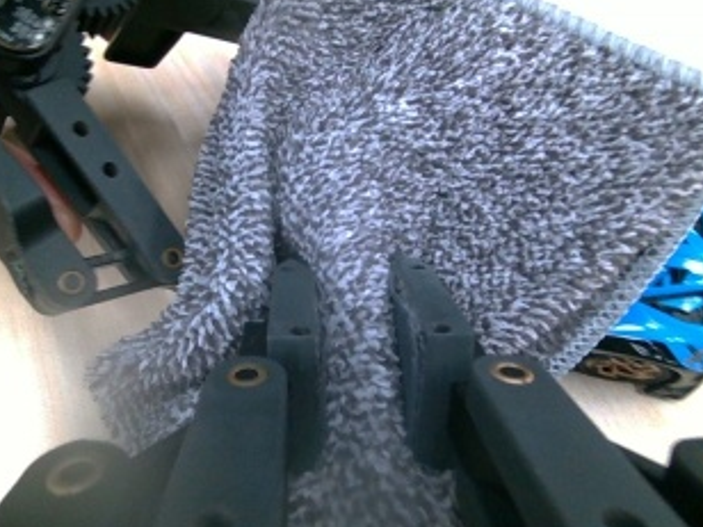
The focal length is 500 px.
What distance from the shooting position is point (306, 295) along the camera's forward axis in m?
0.09

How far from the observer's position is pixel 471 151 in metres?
0.10

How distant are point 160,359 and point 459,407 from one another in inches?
1.99

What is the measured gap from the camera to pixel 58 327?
0.483 ft

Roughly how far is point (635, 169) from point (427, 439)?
0.199ft

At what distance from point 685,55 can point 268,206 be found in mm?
186

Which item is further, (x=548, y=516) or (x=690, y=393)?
(x=690, y=393)

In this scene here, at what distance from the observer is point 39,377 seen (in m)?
0.14

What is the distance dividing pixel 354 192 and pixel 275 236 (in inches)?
0.73

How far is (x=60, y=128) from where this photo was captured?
0.322 ft

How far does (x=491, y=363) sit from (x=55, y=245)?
84 millimetres

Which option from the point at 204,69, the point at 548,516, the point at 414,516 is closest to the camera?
the point at 548,516

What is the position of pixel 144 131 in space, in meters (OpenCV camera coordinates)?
(-0.078, -0.050, 0.180)

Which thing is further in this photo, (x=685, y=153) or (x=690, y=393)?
(x=690, y=393)

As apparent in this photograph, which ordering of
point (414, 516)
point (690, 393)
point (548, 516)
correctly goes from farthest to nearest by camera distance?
point (690, 393)
point (414, 516)
point (548, 516)

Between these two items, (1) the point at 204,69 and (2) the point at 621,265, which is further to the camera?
(1) the point at 204,69

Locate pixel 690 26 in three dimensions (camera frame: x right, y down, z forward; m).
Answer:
(0.130, -0.092, 0.204)

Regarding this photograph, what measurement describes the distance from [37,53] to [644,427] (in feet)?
0.57

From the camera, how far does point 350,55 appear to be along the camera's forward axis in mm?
113

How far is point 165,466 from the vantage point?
0.06 m

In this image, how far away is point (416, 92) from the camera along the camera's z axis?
10.5 cm

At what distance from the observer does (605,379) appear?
145 millimetres

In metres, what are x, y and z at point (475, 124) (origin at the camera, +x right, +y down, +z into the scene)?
(0.024, -0.028, 0.101)
